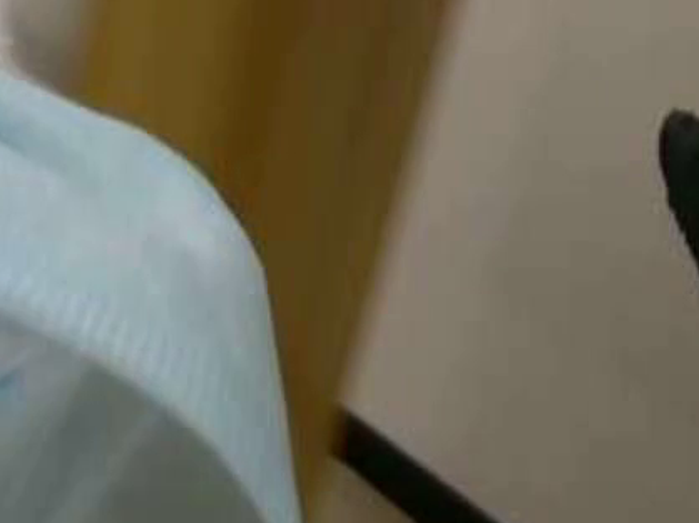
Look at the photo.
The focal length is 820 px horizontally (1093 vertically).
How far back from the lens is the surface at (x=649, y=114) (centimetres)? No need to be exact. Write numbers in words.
eighty-eight centimetres
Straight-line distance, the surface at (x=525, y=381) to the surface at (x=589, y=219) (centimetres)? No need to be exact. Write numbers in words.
sixteen centimetres
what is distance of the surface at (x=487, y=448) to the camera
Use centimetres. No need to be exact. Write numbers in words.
ninety-nine centimetres
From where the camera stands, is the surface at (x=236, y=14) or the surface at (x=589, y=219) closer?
the surface at (x=236, y=14)
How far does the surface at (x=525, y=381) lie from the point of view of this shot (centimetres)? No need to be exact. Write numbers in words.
ninety-seven centimetres
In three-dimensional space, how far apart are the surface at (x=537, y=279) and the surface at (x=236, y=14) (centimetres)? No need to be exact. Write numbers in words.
sixty-two centimetres
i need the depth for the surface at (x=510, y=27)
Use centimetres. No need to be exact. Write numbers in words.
ninety-four centimetres
